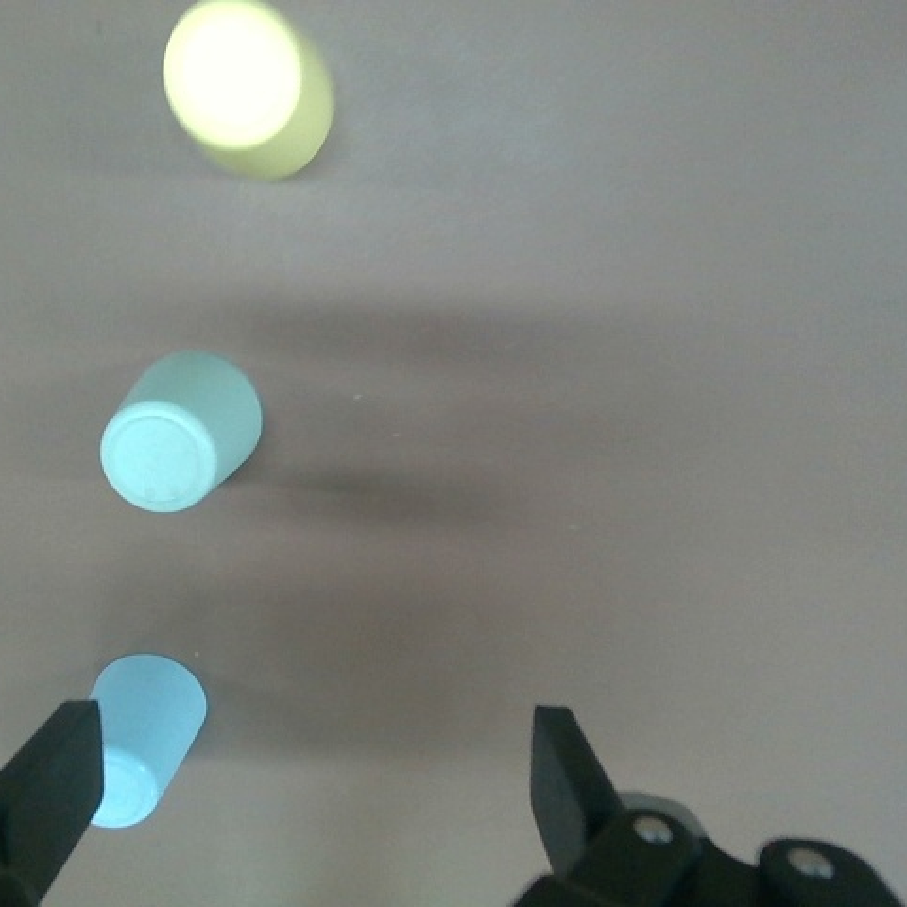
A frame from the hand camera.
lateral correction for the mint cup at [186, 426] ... Left
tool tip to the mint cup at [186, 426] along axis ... 0.190 metres
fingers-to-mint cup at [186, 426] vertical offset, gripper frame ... 0.053 metres up
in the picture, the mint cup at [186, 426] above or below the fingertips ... Above
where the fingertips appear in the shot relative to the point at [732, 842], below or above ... Above
